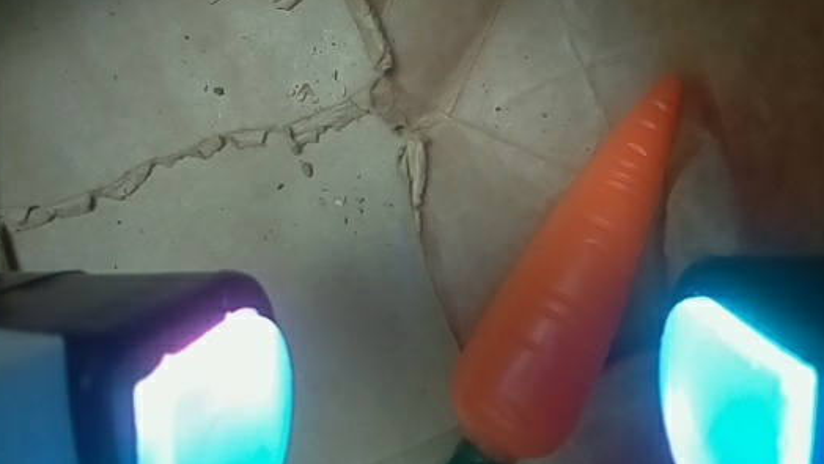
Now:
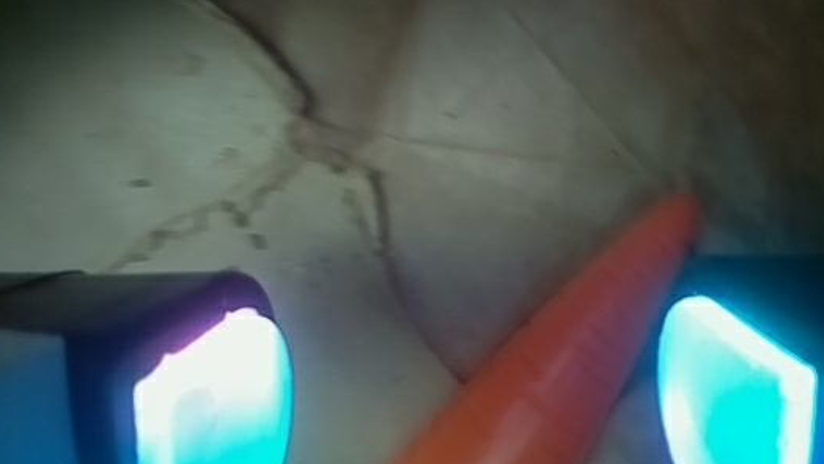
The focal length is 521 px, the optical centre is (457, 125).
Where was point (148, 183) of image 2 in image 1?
[225, 93]
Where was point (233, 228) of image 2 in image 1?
[289, 152]
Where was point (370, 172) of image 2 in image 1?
[424, 138]
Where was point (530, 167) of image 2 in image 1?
[551, 170]
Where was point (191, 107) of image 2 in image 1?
[281, 39]
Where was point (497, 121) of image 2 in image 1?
[535, 125]
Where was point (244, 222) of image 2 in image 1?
[300, 150]
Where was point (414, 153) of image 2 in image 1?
[461, 131]
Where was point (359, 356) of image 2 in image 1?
[368, 288]
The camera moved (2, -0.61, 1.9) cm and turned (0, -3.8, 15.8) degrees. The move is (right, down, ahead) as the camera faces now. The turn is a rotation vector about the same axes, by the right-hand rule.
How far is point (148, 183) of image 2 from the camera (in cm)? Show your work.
Same point in image 1: (225, 93)
Lens distortion: too large to triangulate
Estimated depth: about 11.5 cm
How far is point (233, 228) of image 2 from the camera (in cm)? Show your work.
Same point in image 1: (289, 152)
Lens distortion: small
Without the rotation = (289, 152) rotated by (0, 3.8, -15.8) degrees = (339, 191)
Parallax in x = 339 - 233 = 106 px
Pixels from centre = 339 - 457 = -118 px
Depth = (focal length * move right - pixels from centre * move ahead) / parallax = (521 * 2 - (-118) * 1.9) / 106 = (1042 - (-224.2)) / 106 = 1266.2 / 106 = 11.9 cm
